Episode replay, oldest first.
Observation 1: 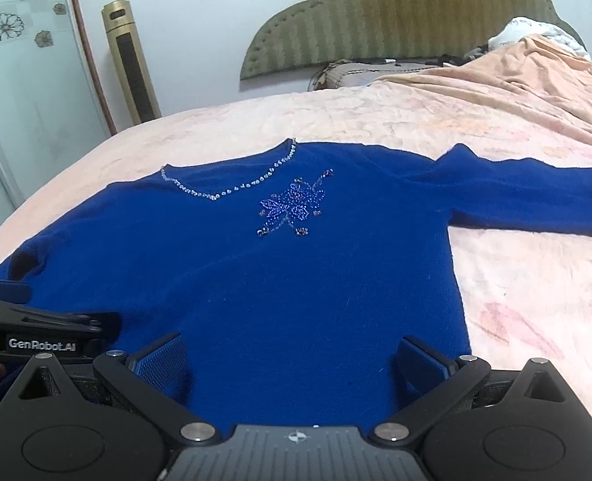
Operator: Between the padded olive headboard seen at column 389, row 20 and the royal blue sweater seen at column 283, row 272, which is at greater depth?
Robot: the padded olive headboard
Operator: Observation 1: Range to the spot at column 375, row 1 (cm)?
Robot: 122.7 cm
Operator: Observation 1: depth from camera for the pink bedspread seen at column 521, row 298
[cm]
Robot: 15.9 cm
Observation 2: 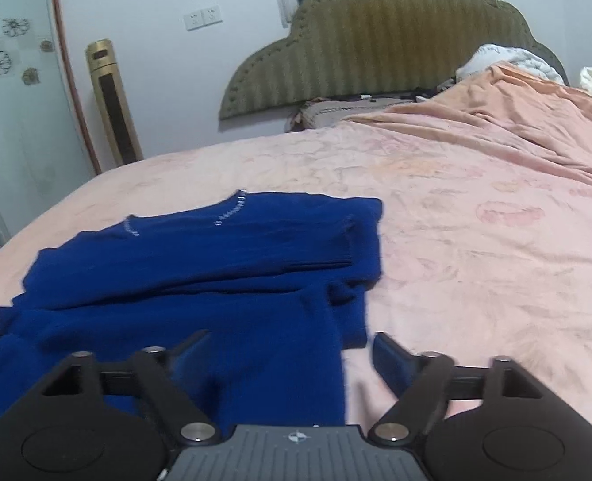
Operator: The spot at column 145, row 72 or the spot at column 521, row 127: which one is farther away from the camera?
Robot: the spot at column 145, row 72
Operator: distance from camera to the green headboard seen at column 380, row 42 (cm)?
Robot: 139.6 cm
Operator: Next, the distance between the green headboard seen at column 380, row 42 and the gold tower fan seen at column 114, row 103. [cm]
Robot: 129.9 cm
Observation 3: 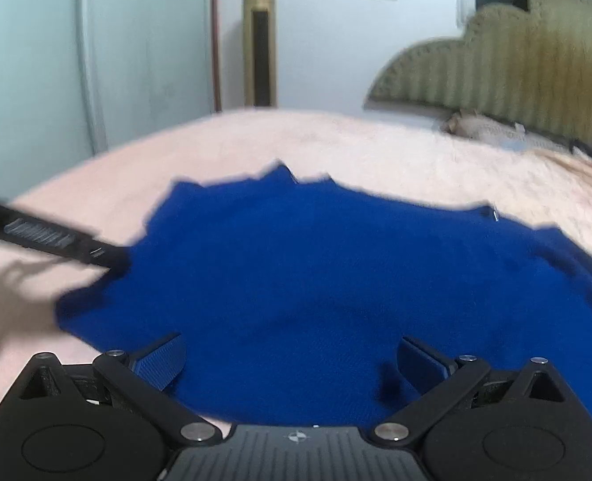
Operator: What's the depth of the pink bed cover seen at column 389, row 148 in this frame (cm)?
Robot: 55.3 cm
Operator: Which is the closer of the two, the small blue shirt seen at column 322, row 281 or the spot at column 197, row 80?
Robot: the small blue shirt seen at column 322, row 281
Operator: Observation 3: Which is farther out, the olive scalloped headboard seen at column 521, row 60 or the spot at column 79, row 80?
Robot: the olive scalloped headboard seen at column 521, row 60
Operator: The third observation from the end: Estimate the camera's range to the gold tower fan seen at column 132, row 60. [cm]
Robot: 115.9 cm
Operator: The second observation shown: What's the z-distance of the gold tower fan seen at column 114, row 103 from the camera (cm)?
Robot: 124.0 cm
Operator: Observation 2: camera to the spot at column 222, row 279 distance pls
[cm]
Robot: 29.9 cm
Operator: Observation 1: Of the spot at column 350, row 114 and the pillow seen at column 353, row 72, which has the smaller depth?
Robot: the spot at column 350, row 114
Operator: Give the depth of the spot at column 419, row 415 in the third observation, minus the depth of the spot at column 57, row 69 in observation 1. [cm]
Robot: -100.7 cm
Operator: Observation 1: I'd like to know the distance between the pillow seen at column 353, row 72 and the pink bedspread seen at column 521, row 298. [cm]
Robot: 117.6 cm
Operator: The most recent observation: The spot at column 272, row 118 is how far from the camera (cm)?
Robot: 74.1 cm
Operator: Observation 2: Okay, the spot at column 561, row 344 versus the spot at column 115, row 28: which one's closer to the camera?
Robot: the spot at column 561, row 344
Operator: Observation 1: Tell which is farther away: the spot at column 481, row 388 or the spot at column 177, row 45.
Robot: the spot at column 177, row 45
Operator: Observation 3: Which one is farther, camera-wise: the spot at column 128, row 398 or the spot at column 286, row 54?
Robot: the spot at column 286, row 54
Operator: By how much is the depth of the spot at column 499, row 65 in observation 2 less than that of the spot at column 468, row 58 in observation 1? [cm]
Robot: 32.6 cm
